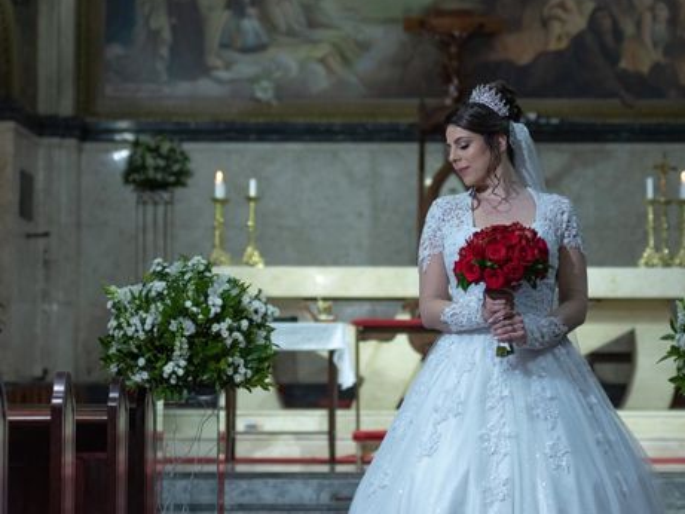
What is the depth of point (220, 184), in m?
16.219
